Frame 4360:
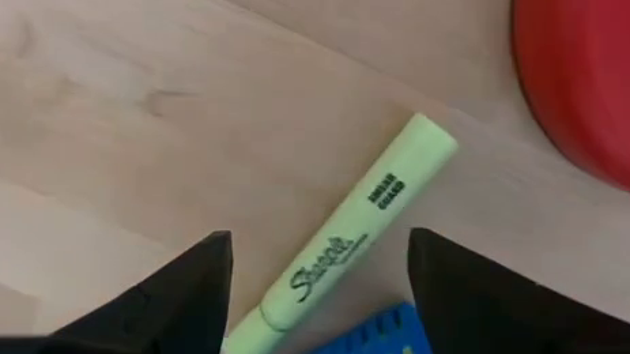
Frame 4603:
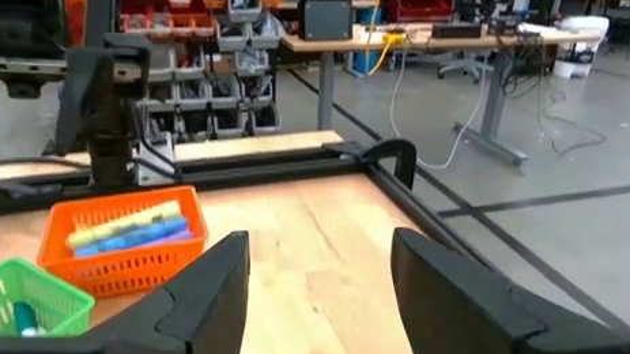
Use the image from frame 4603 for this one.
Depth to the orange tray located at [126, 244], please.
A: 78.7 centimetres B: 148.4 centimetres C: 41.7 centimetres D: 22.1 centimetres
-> C: 41.7 centimetres
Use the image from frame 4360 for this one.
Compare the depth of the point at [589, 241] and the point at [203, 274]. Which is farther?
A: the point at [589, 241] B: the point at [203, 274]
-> A: the point at [589, 241]
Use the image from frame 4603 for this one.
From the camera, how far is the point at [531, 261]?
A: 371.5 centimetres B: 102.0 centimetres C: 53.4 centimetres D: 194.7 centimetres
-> D: 194.7 centimetres
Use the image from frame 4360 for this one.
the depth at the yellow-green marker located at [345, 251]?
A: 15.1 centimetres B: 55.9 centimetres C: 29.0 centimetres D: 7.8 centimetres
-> A: 15.1 centimetres
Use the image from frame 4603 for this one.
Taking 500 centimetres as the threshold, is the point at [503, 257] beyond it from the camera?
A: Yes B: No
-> B: No
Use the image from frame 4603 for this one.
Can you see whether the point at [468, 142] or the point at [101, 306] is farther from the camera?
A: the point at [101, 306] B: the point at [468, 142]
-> B: the point at [468, 142]
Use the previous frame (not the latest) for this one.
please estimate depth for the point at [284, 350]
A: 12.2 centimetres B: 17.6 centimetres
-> B: 17.6 centimetres
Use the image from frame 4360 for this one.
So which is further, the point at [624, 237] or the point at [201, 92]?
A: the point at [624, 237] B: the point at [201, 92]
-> A: the point at [624, 237]
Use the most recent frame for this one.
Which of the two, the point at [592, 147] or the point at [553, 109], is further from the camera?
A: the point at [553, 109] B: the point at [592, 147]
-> A: the point at [553, 109]
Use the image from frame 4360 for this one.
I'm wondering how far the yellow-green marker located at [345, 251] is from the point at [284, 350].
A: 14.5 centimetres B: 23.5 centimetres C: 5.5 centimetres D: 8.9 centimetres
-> C: 5.5 centimetres
